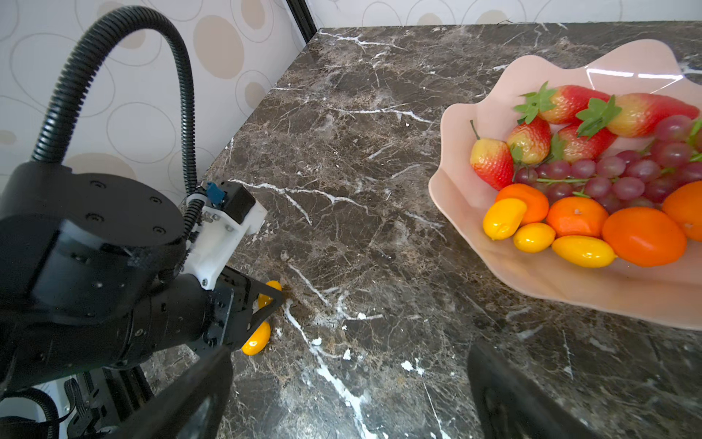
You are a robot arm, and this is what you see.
Q: how far are the fingertips from the small oval yellow fruit at (501, 221)?
Answer: I'd put it at 18.8 cm.
